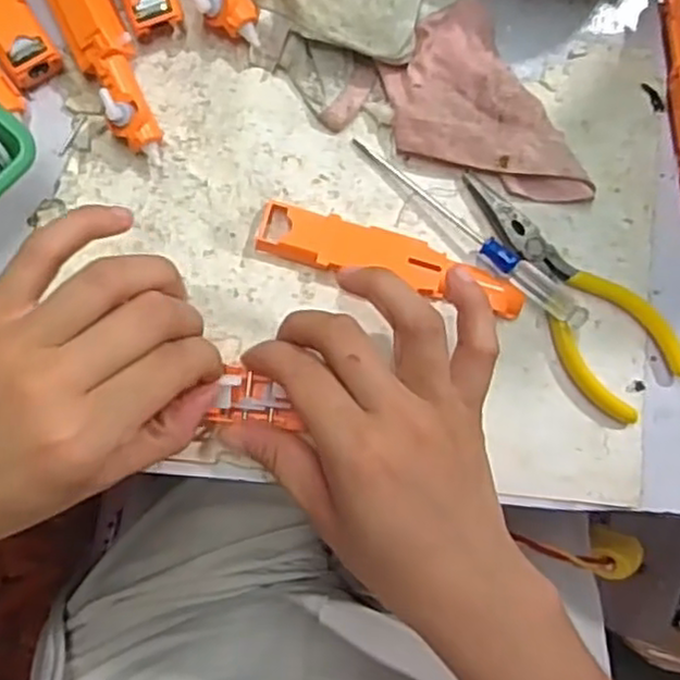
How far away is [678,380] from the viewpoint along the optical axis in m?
0.35

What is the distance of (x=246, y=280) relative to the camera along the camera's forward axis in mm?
331

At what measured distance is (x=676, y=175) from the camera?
0.36 m

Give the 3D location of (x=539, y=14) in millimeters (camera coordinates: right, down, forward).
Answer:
(94, -153, 356)

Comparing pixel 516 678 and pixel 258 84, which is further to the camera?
pixel 258 84

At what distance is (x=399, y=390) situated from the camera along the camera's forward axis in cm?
28.2

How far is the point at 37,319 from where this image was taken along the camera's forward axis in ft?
0.78

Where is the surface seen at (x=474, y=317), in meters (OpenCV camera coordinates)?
(0.051, -0.009, 0.294)

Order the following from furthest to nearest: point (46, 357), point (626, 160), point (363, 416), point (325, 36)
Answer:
point (626, 160) → point (325, 36) → point (363, 416) → point (46, 357)

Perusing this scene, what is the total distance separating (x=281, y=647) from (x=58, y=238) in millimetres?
240

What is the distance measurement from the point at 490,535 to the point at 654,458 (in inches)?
4.20

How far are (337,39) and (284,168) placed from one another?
59 mm

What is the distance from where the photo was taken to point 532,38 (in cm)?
35.5

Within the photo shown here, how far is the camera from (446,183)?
1.137ft

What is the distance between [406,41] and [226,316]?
142mm

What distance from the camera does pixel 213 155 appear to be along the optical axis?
0.33 m

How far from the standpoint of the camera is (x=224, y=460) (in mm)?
324

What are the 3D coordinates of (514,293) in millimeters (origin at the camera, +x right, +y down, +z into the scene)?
(77, -21, 339)

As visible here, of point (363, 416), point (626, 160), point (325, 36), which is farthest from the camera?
point (626, 160)

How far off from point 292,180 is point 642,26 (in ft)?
0.60

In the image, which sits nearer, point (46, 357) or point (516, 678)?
point (46, 357)

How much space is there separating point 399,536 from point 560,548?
189 mm

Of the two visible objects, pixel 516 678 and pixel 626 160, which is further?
pixel 626 160
